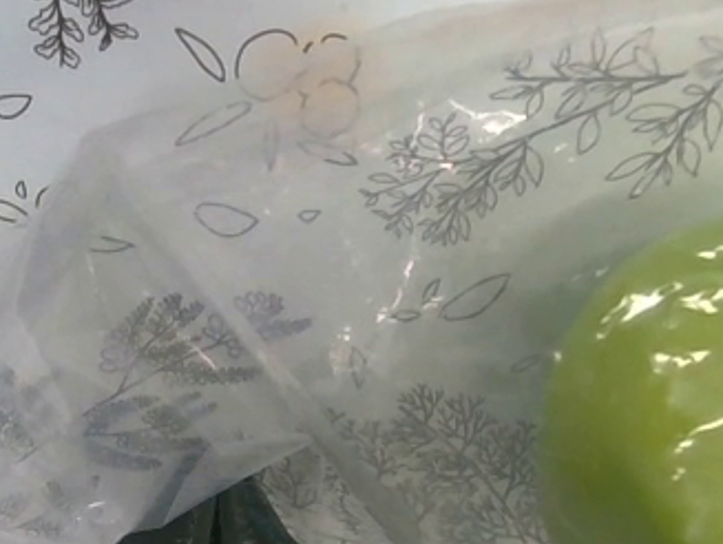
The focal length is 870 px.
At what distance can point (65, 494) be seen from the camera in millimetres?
147

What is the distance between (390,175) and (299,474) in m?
0.054

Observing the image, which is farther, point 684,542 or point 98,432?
point 98,432

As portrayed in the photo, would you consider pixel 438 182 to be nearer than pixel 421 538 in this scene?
Yes

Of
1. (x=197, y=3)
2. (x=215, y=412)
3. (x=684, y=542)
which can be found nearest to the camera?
(x=684, y=542)

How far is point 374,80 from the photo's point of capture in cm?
12.0

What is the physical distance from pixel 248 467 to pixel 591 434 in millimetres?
63

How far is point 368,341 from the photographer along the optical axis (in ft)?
0.446

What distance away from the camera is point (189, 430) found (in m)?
0.142

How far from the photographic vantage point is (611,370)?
0.091 m

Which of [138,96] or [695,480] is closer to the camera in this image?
[695,480]

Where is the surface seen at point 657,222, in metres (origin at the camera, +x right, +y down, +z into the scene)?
(0.041, -0.006, 0.130)

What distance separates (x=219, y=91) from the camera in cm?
12.0

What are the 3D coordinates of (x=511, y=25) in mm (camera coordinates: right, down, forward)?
(18, -31, 118)

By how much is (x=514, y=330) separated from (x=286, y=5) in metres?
0.058

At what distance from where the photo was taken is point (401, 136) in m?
0.123

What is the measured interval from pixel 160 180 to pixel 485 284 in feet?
0.164

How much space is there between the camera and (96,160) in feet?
0.402

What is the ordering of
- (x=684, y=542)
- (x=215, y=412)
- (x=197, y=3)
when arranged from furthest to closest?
(x=215, y=412), (x=197, y=3), (x=684, y=542)

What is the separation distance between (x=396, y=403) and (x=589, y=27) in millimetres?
60

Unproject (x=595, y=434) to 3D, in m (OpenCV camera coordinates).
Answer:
(0.024, 0.017, 0.092)

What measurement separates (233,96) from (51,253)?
3.7cm

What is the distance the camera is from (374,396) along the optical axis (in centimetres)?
14.0
